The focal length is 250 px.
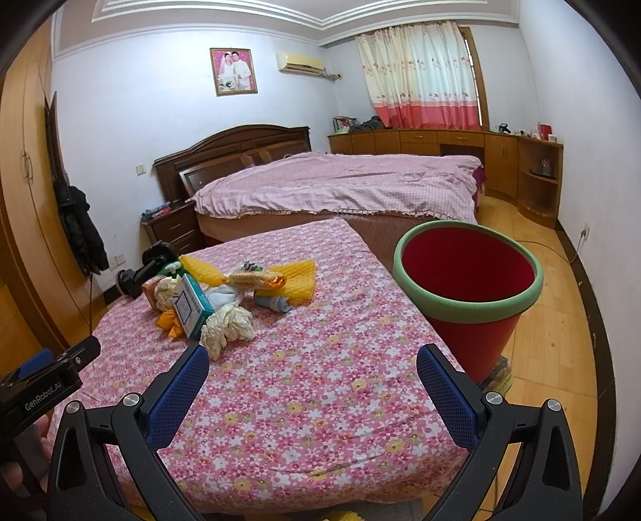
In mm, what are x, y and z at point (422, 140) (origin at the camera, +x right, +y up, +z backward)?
(1351, 1680, -2580)

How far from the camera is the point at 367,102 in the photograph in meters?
3.002

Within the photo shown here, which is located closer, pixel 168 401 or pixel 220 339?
pixel 168 401

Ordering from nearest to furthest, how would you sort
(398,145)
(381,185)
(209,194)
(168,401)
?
(168,401) < (381,185) < (209,194) < (398,145)

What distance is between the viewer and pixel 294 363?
0.790ft

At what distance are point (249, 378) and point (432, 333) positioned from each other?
0.198 m

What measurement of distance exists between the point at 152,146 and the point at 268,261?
2138mm

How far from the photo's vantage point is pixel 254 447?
16.4 cm

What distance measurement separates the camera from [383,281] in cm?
33.2

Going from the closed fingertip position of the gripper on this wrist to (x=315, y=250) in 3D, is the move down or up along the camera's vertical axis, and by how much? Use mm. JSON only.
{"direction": "up", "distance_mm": 81}

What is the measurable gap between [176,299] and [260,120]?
2.851m

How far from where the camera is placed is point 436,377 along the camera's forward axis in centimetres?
8.5

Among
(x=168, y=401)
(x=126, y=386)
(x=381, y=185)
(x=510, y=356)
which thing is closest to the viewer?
(x=168, y=401)

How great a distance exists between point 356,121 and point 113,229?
352.5 centimetres

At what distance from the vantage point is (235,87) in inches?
80.93

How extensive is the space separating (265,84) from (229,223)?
2104 mm

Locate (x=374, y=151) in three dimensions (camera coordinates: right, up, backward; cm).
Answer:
(81.8, 169.3, -305.6)

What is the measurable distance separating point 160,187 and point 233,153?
0.859 m

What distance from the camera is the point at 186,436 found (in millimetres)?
172

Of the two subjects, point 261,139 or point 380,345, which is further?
point 261,139

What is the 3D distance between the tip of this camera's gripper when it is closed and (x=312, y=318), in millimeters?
169

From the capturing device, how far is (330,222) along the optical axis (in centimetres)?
57.4

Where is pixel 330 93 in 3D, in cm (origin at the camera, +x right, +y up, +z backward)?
(24.9, 287.1, -317.9)

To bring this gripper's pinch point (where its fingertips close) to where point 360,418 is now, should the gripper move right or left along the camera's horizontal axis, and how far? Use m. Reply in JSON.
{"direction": "right", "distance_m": 0.036}

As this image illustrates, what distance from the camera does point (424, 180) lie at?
96.8cm

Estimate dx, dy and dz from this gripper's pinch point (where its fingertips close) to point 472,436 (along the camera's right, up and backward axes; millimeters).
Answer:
(47, -13, 77)

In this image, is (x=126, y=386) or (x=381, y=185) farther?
(x=381, y=185)
